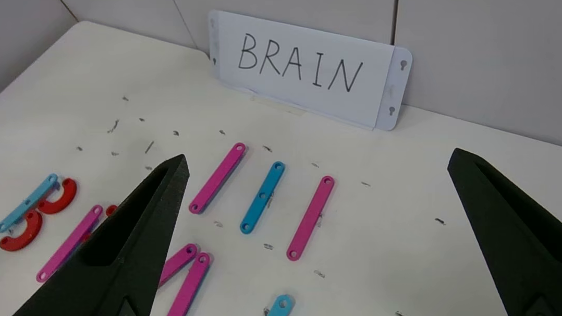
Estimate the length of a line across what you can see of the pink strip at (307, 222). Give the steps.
Physical size ≈ 13.0 cm
Endpoints: (290, 260), (330, 176)
Size in pixels = √((330 − 290)² + (260 − 176)²) = 93 px
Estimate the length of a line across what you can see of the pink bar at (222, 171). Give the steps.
Physical size ≈ 13.0 cm
Endpoints: (192, 212), (244, 144)
Size in pixels = √((244 − 192)² + (212 − 144)²) = 86 px
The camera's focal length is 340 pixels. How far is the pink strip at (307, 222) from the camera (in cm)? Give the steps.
Depth = focal length × physical size ÷ size in pixels = 340 × 13.0 ÷ 93 = 47.5 cm
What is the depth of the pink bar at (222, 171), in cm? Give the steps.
Depth = focal length × physical size ÷ size in pixels = 340 × 13.0 ÷ 86 = 51.4 cm
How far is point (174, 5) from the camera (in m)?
0.612
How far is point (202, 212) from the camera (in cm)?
49.5
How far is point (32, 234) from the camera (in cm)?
51.9
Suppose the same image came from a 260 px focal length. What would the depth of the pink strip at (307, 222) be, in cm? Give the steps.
Depth = focal length × physical size ÷ size in pixels = 260 × 13.0 ÷ 93 = 36.3 cm
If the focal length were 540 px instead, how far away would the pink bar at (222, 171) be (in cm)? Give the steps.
Depth = focal length × physical size ÷ size in pixels = 540 × 13.0 ÷ 86 = 81.6 cm
